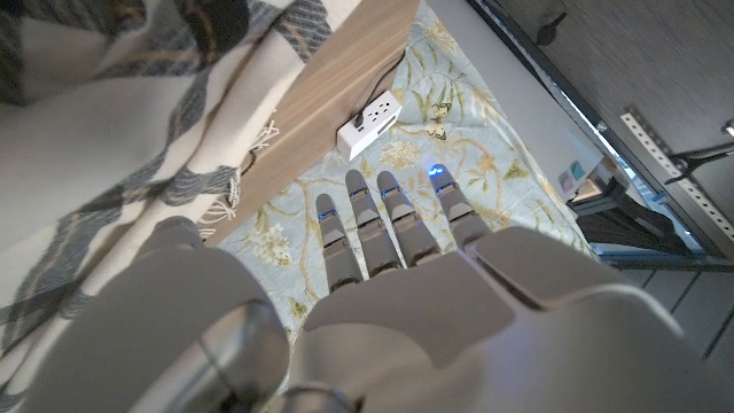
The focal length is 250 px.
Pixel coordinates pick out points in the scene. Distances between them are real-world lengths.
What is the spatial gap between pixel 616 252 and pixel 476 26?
1.64 m

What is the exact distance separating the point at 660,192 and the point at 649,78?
0.56 metres

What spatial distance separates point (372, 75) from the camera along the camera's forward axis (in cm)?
42.3

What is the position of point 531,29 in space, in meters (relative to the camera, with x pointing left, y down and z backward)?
(-0.909, -0.900, -1.362)

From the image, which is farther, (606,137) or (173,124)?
(606,137)

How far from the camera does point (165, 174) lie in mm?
212

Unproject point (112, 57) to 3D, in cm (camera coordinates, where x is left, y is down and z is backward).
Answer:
(11.7, -6.7, -12.0)

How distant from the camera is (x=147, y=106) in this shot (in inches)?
5.27

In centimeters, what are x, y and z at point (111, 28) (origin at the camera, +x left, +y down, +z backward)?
(11.2, -7.6, -11.5)

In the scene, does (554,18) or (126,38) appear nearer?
(126,38)

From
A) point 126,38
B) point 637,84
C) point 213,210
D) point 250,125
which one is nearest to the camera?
point 126,38

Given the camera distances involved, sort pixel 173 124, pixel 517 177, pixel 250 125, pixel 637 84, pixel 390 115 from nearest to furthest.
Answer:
1. pixel 173 124
2. pixel 250 125
3. pixel 390 115
4. pixel 517 177
5. pixel 637 84

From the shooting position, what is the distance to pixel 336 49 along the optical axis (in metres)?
0.30

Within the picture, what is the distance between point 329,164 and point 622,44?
1472mm

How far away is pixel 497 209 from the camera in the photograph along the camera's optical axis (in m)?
0.58

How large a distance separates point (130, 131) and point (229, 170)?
5.46 inches

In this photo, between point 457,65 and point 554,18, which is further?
point 554,18

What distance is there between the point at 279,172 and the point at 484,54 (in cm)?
140.5

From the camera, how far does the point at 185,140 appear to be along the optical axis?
0.650 feet

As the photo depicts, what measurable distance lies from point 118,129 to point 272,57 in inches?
4.79

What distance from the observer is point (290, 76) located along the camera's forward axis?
0.23 m

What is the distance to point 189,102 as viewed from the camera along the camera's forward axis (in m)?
0.16

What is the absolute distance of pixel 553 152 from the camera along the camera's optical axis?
1332 mm
